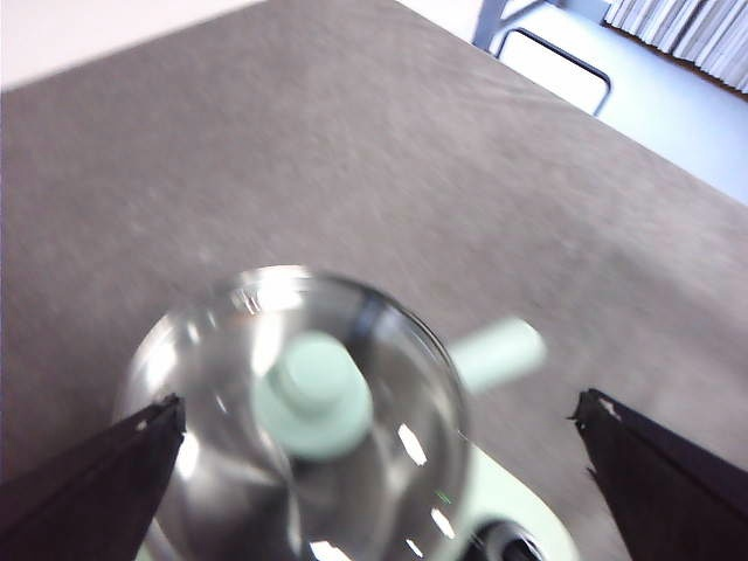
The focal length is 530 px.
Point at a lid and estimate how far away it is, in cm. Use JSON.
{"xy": [323, 452], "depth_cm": 21.8}
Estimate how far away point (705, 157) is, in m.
2.325
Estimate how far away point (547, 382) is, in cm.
46.0
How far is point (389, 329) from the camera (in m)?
0.275
